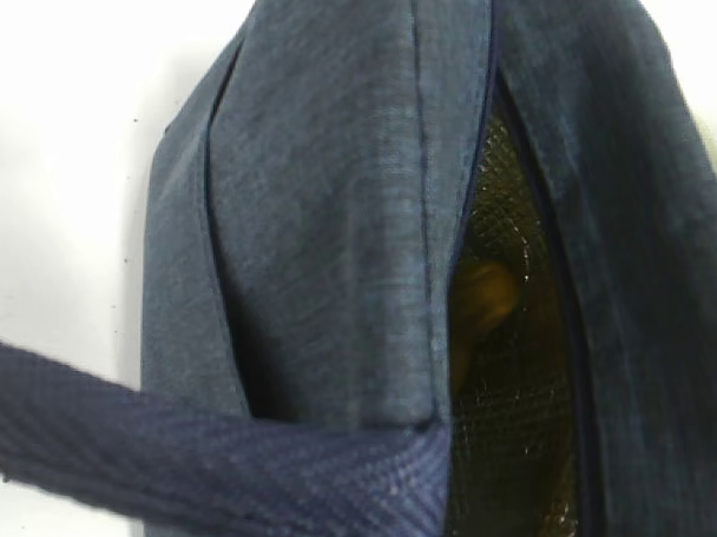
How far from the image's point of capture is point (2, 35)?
0.984ft

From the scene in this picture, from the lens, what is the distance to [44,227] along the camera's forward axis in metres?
0.29

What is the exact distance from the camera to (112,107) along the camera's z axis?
309 mm

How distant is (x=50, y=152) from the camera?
0.30m

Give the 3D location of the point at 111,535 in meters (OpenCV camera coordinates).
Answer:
(-0.113, 0.122, 0.270)

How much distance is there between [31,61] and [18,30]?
0.73 inches

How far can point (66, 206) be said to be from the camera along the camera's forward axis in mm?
295

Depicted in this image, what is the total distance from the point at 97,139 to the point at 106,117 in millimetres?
13

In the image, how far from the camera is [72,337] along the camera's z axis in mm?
286

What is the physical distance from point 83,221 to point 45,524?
142 millimetres

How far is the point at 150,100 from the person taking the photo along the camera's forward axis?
12.40 inches

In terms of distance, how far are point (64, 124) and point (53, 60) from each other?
0.115 ft

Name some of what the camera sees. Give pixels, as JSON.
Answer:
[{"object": "yellow-orange pear", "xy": [486, 296]}, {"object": "taut handle strap", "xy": [209, 464]}]

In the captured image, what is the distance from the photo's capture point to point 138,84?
315 millimetres

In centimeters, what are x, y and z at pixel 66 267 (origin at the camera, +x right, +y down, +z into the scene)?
(-14.4, 0.0, 29.0)
